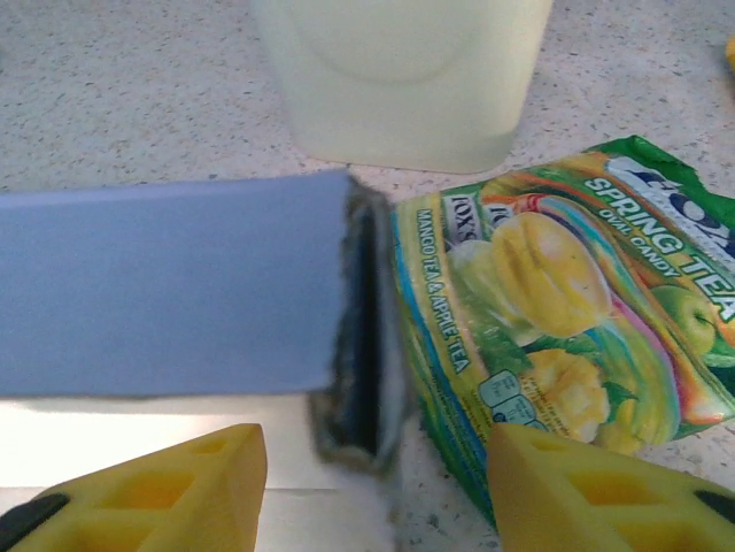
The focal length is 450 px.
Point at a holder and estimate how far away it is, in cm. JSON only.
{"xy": [402, 69], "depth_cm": 18.0}
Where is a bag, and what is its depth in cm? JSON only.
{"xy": [563, 311], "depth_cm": 14.4}
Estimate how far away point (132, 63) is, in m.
0.30
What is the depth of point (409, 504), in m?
0.15
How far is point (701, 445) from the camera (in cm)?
15.2
